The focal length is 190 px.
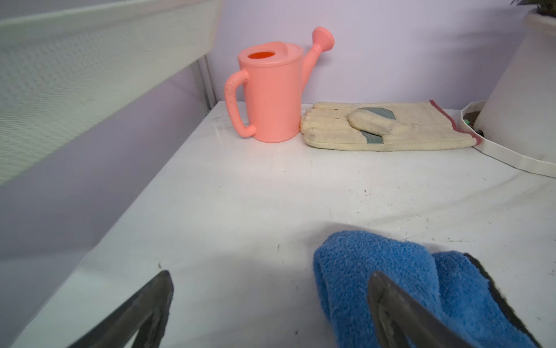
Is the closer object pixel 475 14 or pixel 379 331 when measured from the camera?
pixel 379 331

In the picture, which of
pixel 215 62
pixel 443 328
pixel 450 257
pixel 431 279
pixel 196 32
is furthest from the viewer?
pixel 215 62

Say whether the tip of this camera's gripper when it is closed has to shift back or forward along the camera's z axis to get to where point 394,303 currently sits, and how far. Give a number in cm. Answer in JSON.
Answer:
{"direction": "back", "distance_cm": 1.9}

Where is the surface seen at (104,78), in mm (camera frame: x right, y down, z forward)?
(-108, -55, 124)

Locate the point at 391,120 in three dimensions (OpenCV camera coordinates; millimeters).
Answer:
(192, -78, 319)

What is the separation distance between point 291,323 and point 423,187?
8.45 inches

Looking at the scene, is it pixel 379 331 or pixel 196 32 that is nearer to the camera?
pixel 379 331

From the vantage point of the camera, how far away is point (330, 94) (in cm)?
42.5

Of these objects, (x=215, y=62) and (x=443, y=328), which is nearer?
(x=443, y=328)

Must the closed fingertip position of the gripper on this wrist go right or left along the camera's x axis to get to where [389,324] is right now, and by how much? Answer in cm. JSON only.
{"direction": "right", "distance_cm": 4.9}

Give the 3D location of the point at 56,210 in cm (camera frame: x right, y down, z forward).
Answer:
(-24.2, 4.1, 21.7)

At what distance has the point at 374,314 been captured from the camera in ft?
0.300

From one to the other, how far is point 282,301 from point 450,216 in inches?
7.84

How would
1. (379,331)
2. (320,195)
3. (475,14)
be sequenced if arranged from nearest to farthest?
(379,331)
(320,195)
(475,14)

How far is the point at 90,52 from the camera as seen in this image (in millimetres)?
107

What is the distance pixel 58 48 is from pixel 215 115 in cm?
32.4

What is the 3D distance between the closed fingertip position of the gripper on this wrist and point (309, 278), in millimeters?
101

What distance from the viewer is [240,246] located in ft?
0.681

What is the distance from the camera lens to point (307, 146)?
0.317m

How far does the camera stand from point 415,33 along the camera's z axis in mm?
334

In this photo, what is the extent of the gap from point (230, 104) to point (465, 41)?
0.401 m

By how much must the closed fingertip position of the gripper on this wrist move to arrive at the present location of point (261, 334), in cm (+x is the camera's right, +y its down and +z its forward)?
(-0.9, 7.1, 6.0)

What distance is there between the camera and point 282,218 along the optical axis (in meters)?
0.228

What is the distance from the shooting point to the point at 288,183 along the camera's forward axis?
0.868 feet

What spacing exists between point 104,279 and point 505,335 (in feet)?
1.063

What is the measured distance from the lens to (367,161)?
283mm
